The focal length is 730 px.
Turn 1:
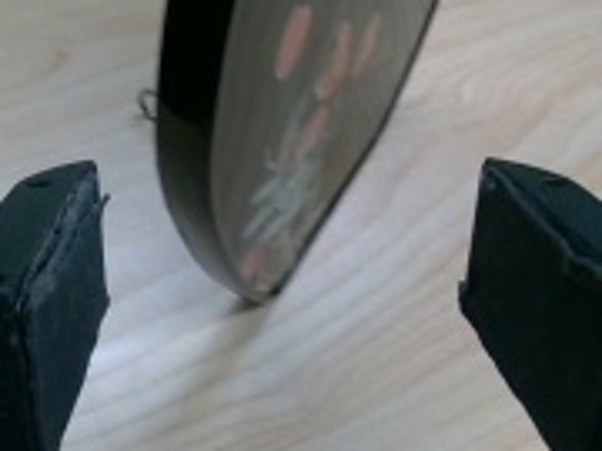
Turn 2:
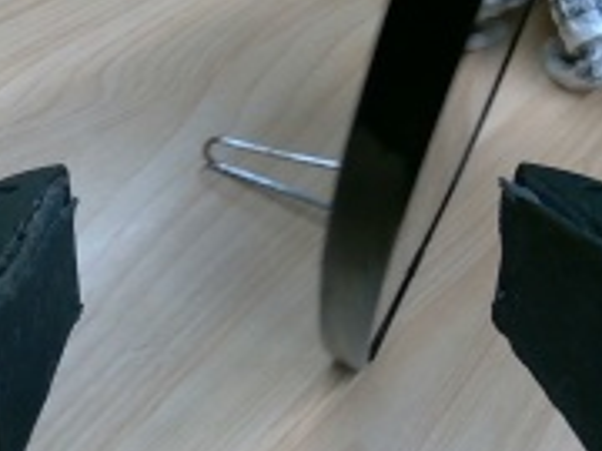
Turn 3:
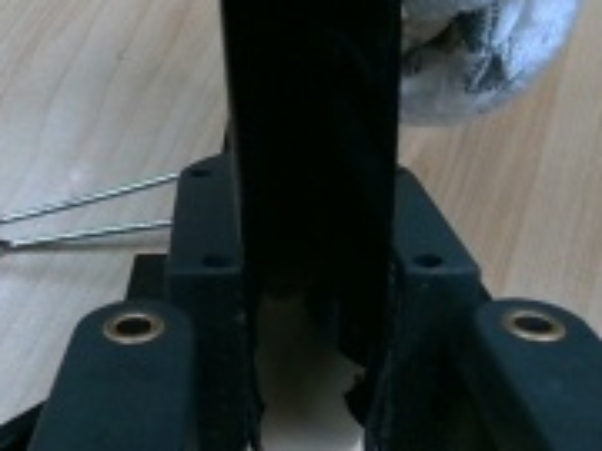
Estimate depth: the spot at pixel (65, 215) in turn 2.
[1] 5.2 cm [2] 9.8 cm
2
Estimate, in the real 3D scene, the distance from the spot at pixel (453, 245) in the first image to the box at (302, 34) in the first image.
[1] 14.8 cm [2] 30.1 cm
1
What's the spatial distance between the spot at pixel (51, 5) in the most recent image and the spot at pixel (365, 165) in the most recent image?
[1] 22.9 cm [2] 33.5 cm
1
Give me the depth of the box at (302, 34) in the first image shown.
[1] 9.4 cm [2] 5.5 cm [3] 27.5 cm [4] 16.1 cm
4
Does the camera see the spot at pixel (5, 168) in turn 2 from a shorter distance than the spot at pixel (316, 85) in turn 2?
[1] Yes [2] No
1
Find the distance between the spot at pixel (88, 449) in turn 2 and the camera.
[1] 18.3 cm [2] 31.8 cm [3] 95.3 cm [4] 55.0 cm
1
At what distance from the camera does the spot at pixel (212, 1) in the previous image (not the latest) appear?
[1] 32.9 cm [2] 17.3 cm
1
